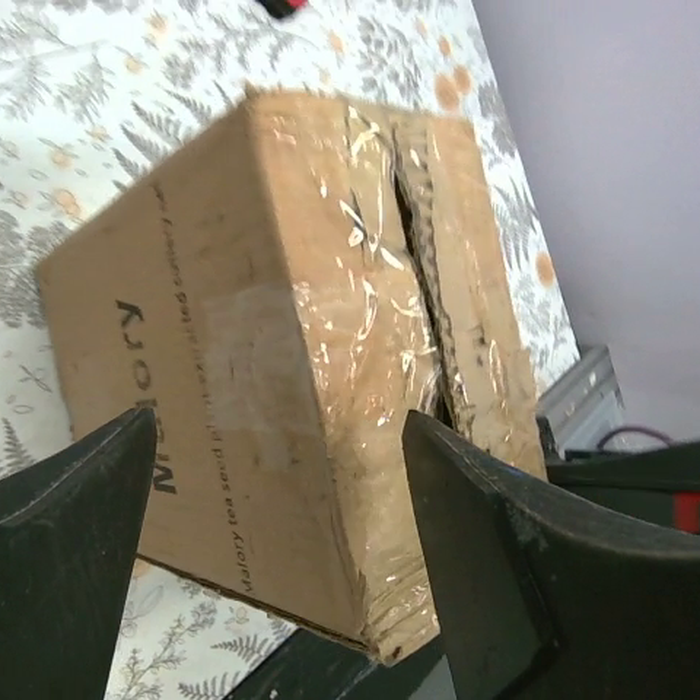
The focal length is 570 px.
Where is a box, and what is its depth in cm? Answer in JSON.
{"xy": [293, 285], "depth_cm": 15.3}
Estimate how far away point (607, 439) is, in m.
0.728
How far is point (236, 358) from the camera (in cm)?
18.1
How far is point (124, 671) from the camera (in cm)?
32.6
